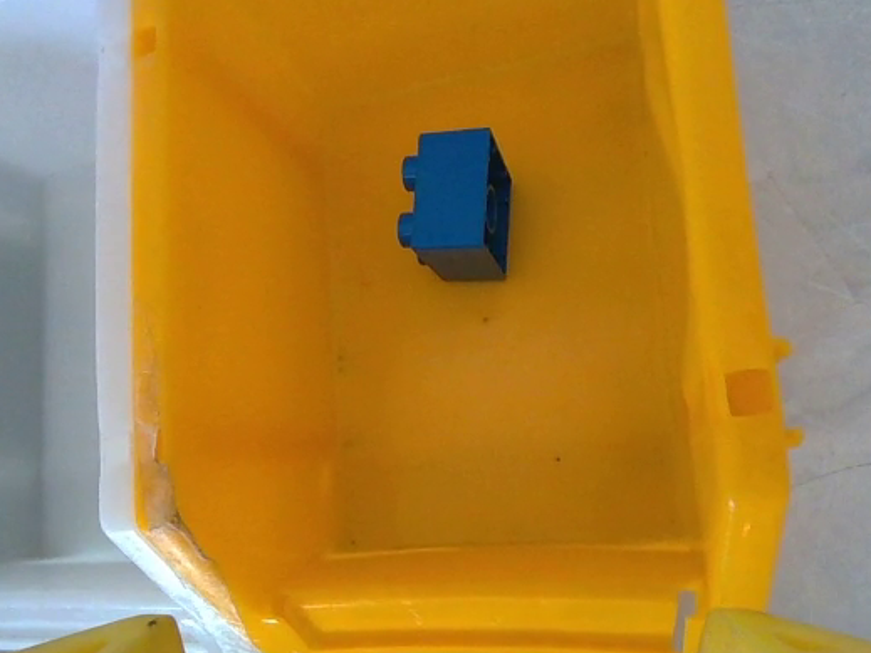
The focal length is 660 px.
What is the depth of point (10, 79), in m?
0.19
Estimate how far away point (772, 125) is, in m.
0.18
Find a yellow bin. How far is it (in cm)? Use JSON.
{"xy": [405, 462], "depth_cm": 19.8}
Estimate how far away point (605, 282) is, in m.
0.18
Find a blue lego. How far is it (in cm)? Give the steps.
Position in the image: (457, 177)
Edges: (450, 279), (459, 132)
Apparent size = √((459 - 450)² + (279 - 132)²) = 147 px
Actual size ≈ 4.0 cm
Distance = focal length · actual size / apparent size = 660 · 4.0 / 147 = 18.0 cm
